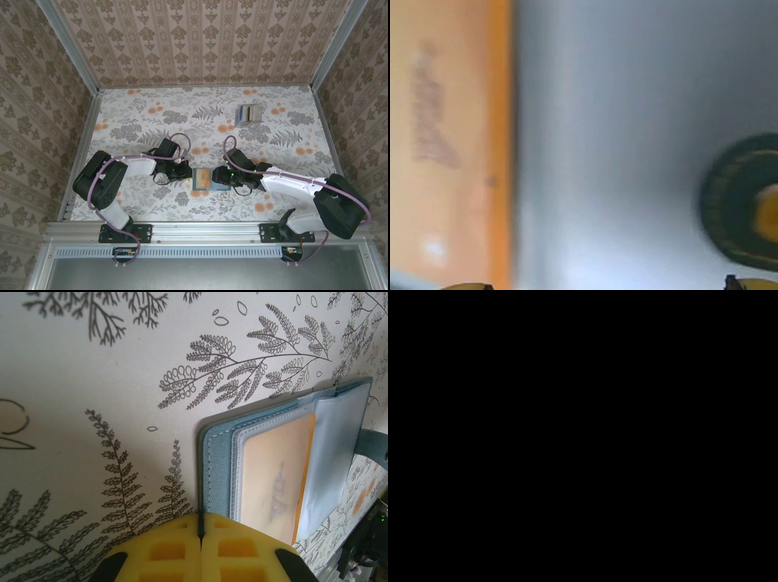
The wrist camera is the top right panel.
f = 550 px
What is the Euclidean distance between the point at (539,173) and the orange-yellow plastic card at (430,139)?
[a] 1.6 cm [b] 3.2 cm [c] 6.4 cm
[b]
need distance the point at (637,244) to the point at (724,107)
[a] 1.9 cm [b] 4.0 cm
[b]
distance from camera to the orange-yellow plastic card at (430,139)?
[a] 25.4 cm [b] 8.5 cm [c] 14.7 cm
[c]
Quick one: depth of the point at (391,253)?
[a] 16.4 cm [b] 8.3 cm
[a]
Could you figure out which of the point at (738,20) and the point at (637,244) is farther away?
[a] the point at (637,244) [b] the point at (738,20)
[a]
